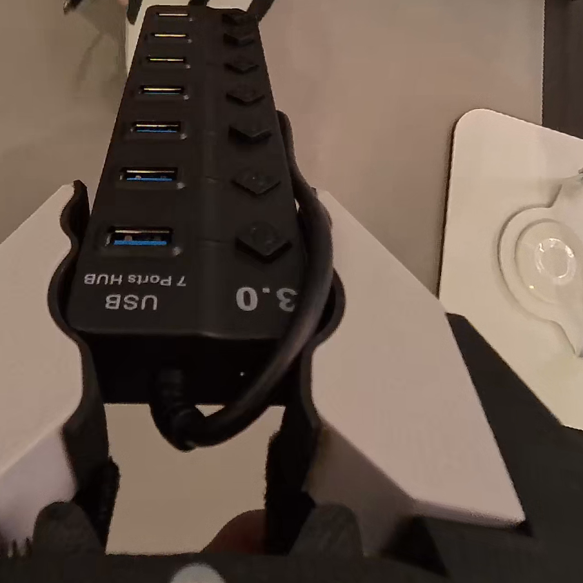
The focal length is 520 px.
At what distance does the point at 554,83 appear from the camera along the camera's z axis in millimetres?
469

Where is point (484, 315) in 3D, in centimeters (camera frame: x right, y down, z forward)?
(13.2, 1.4, 40.6)

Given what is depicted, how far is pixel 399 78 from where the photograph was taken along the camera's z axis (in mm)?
417

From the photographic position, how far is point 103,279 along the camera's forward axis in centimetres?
9.2

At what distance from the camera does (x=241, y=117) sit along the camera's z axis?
0.443ft

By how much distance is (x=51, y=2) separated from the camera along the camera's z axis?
0.324m

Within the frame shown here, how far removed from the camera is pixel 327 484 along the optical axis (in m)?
0.077

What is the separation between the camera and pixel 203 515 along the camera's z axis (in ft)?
1.055

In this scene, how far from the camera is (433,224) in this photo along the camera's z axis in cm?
40.8

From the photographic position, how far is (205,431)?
0.290 feet
